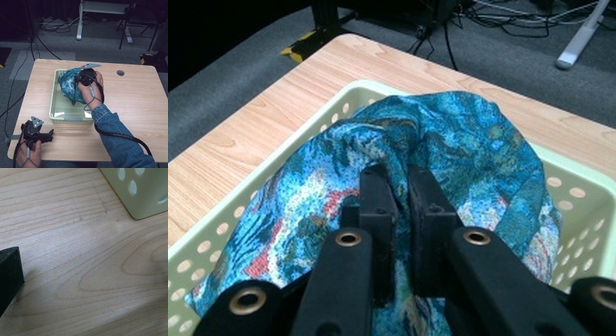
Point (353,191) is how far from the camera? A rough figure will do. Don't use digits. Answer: Four inches
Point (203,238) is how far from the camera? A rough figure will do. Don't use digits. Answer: Seven inches
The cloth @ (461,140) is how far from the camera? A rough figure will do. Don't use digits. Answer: Six inches
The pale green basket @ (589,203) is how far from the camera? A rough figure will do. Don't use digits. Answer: Eight inches
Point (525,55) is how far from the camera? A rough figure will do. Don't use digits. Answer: Sixty inches
